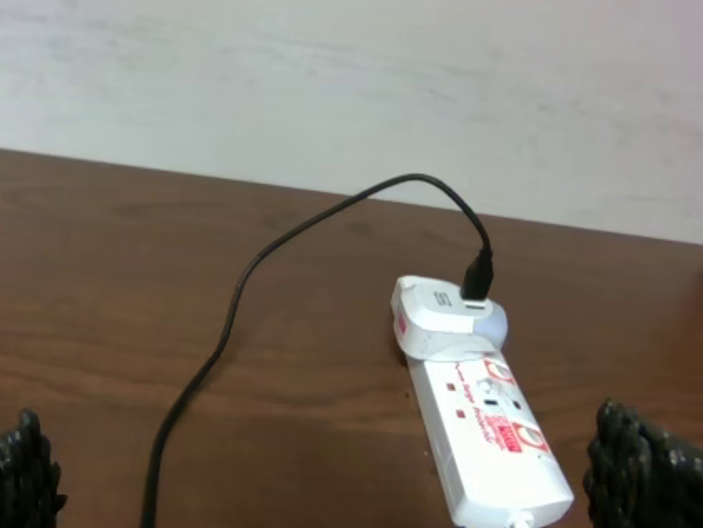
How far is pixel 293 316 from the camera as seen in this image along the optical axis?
1.346ft

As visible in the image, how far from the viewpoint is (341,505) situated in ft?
0.907

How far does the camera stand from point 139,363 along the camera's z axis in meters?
0.337

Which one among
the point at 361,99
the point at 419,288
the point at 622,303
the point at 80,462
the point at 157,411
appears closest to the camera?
the point at 80,462

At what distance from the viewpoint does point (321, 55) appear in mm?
555

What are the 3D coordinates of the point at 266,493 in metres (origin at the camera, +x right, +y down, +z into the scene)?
(-0.044, 0.118, 0.274)

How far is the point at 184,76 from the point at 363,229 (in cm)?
24.2

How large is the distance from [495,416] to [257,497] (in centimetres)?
14.2

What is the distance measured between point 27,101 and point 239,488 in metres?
0.480

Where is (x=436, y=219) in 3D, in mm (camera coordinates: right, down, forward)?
(94, -49, 615)

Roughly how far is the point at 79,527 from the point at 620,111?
0.629 metres

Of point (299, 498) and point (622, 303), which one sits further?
point (622, 303)

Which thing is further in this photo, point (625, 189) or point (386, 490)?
point (625, 189)

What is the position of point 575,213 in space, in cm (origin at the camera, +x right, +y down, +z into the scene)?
(26.6, -6.1, 67.0)

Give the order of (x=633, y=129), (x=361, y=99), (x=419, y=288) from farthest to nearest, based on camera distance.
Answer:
(x=633, y=129)
(x=361, y=99)
(x=419, y=288)

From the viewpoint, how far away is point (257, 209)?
0.560 m

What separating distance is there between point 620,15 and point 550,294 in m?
0.293

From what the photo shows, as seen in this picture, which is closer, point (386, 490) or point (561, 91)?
point (386, 490)

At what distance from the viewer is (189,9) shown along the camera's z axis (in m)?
0.519

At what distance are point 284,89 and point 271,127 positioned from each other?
43 mm

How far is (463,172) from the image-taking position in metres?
0.632

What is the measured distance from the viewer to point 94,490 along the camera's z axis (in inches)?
10.08

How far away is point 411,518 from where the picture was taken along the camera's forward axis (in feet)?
0.911
